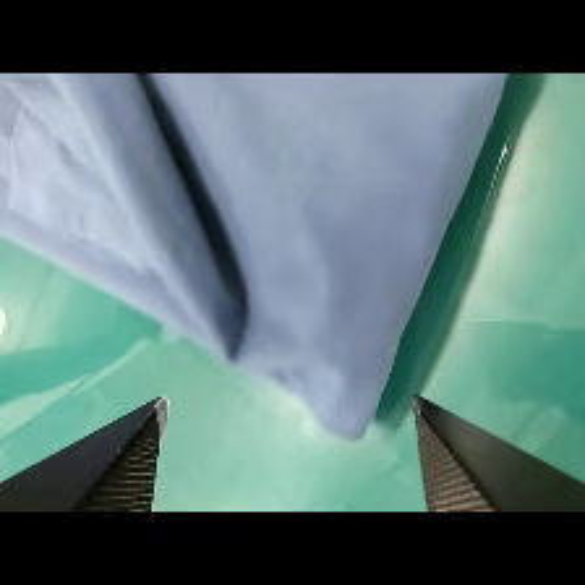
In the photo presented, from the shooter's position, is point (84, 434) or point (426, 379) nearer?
point (426, 379)

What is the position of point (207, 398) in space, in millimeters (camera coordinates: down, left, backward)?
(40, 25, -324)

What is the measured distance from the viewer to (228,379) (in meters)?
0.315

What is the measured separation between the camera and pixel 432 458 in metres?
0.157

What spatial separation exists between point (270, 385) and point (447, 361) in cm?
9.1

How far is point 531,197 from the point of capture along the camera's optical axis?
0.226m

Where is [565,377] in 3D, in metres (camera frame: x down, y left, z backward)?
(0.020, -0.118, -0.227)

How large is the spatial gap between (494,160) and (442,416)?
0.126 meters

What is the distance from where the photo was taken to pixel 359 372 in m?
0.267

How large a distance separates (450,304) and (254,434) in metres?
0.122

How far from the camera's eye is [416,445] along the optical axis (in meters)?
0.263

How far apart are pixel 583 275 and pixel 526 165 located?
0.046 m

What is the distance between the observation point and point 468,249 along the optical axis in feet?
0.791

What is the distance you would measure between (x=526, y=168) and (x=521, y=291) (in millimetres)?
46

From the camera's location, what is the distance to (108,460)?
12.7cm

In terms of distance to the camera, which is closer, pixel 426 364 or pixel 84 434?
pixel 426 364

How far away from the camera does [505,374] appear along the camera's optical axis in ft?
0.783

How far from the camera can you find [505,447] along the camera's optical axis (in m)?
0.133

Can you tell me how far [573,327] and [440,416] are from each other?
0.102 m

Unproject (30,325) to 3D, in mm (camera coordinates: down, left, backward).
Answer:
(0, 151, -403)

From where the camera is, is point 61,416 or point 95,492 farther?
point 61,416

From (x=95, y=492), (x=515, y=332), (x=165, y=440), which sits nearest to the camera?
(x=95, y=492)

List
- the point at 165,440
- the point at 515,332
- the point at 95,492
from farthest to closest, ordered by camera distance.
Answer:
the point at 165,440 > the point at 515,332 > the point at 95,492
